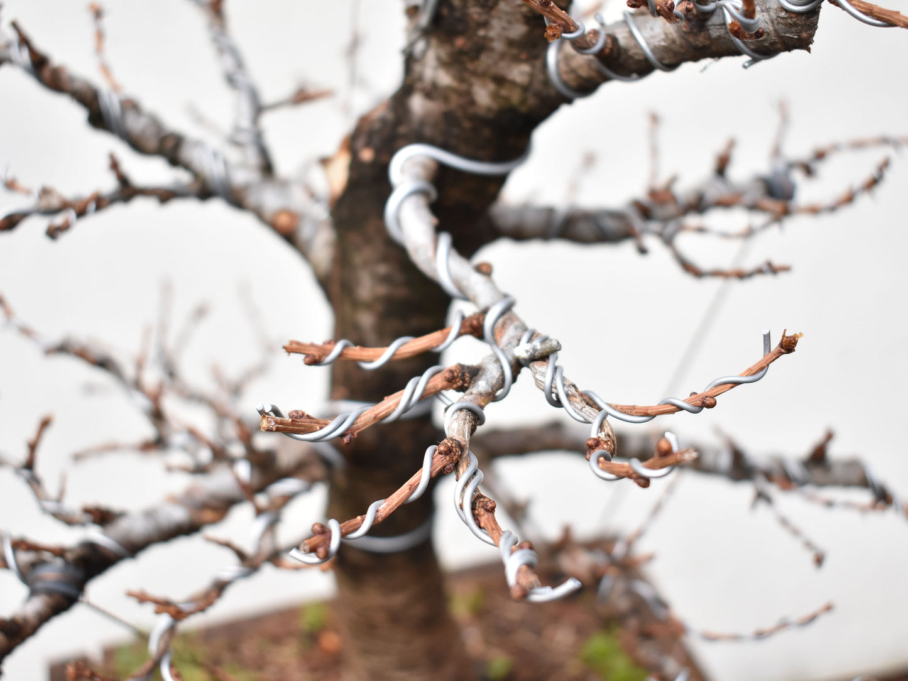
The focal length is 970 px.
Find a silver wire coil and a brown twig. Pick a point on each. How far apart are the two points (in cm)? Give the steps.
Silver wire coil: at (355, 413), depth ≈ 28.2 cm
Brown twig: at (376, 411), depth ≈ 28.8 cm
Gap in the image plane ≈ 0.6 cm
Depth gap = 28.8 - 28.2 = 0.6 cm
Straight-line distance = sqrt(gap in the image plane^2 + depth gap^2) = sqrt(0.6^2 + 0.6^2) = 0.8 cm
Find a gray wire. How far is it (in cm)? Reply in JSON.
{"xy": [531, 562], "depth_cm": 26.2}
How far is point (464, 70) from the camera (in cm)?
40.4
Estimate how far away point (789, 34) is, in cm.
29.8
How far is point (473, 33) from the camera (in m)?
0.39
